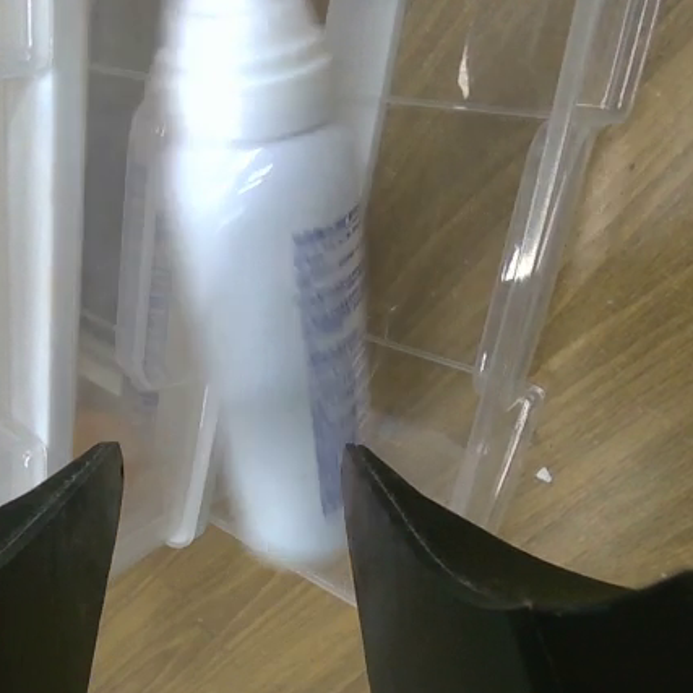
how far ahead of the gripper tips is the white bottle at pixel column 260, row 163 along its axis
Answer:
About 2.8 in along the axis.
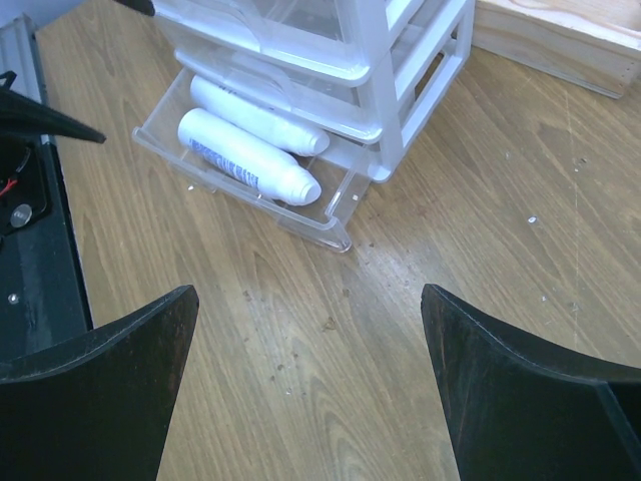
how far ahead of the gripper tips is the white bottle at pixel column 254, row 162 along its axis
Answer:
About 7.7 in along the axis.
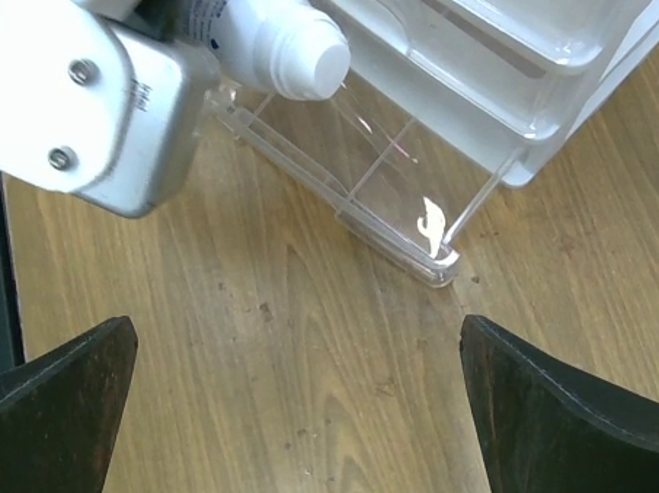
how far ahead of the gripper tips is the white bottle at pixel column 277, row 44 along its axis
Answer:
About 4.2 in along the axis.
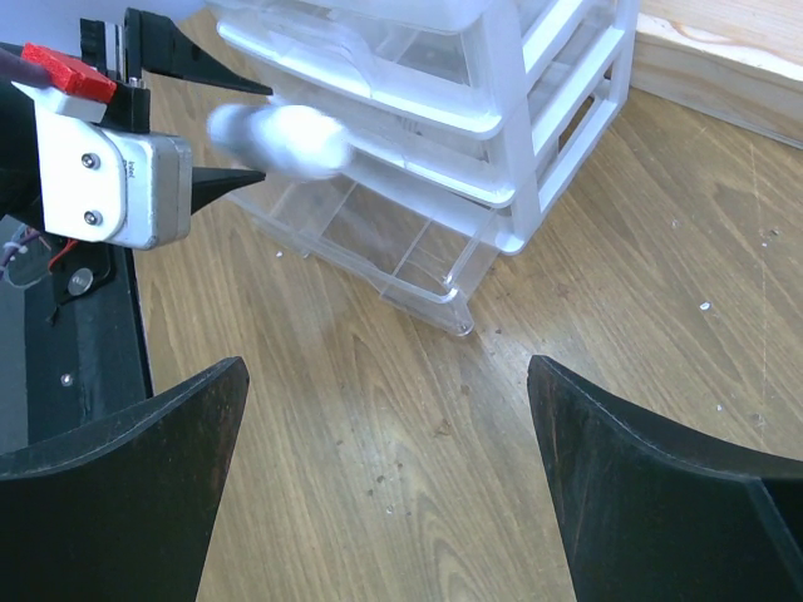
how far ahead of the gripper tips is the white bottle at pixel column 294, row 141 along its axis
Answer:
About 6.3 in along the axis.
